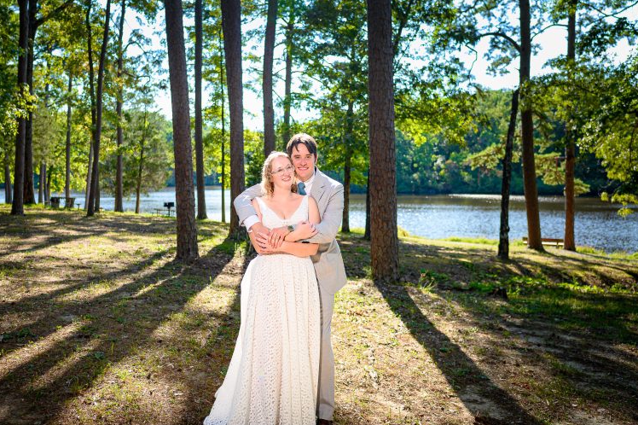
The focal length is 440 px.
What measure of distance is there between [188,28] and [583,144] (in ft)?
51.8

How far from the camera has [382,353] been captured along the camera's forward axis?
227 inches

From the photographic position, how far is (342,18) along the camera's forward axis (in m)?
17.6

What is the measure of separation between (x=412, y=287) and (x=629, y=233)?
27.4 meters

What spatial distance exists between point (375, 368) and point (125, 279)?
5359 millimetres

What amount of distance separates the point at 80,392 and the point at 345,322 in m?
3.94

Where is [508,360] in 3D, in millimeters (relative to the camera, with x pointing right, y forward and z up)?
(2252, 5628, -1764)

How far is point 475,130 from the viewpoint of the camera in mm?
19313

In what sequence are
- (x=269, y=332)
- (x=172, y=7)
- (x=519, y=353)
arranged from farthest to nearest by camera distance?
(x=172, y=7), (x=519, y=353), (x=269, y=332)

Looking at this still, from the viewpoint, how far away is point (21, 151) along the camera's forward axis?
16.7m

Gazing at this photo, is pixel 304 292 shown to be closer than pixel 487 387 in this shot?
Yes

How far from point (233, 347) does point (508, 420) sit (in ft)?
10.0

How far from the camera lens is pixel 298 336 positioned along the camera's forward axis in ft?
11.2

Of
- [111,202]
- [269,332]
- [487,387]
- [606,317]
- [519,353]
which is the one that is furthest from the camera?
[111,202]

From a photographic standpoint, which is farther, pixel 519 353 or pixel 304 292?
pixel 519 353

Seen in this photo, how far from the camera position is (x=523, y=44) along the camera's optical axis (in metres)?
15.9

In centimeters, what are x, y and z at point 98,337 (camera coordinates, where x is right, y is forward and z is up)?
(-274, 533, -154)

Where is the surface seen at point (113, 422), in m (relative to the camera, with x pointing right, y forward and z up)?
(-1.70, 3.60, -1.73)

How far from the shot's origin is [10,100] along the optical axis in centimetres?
1205

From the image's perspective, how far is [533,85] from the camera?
45.3 ft

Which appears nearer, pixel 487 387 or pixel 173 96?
pixel 487 387

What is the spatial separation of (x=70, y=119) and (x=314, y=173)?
27709mm

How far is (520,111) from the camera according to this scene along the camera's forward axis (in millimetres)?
14526
